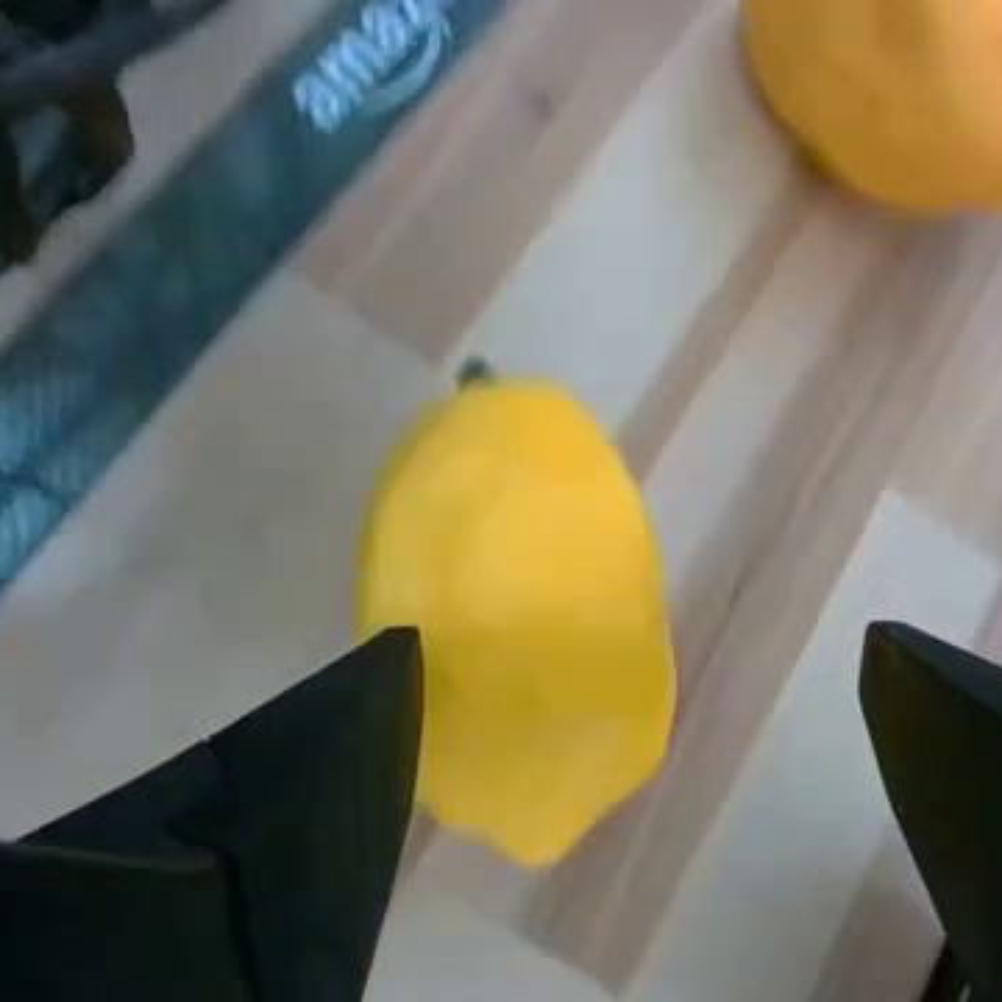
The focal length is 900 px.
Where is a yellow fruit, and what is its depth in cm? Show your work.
Position in the image: (510, 546)
Edge pixels: (443, 401), (591, 824)
Span in pixels = √((591 - 443)² + (824 - 401)²) = 448 px
True span ≈ 6.4 cm
Depth = focal length · true span / span in pixels = 900 · 6.4 / 448 = 12.9 cm
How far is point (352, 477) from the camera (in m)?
0.156
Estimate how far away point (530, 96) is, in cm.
17.9
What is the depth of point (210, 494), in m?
0.150
